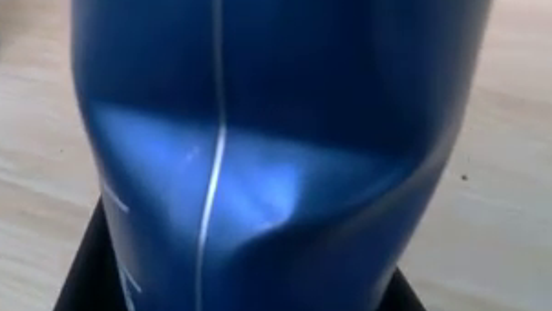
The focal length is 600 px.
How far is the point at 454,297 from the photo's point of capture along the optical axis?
24.8 centimetres

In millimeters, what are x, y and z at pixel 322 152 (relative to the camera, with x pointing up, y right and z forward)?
(0, 4, 52)

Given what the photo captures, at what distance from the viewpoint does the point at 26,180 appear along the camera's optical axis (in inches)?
11.50

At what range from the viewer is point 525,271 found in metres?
0.26

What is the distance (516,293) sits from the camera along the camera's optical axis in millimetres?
249

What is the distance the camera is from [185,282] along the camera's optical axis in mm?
57

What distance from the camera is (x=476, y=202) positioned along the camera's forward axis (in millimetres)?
283

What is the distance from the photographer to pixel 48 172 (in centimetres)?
29.7

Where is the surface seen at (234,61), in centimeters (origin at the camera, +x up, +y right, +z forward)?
(0.7, -0.3, 4.8)

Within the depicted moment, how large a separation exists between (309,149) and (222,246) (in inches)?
0.46

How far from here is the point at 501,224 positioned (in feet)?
0.90

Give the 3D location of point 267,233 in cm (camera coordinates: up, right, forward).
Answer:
(-0.7, -0.1, 5.3)

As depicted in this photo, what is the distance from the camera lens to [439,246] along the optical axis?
266 mm

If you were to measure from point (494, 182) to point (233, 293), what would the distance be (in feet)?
0.84
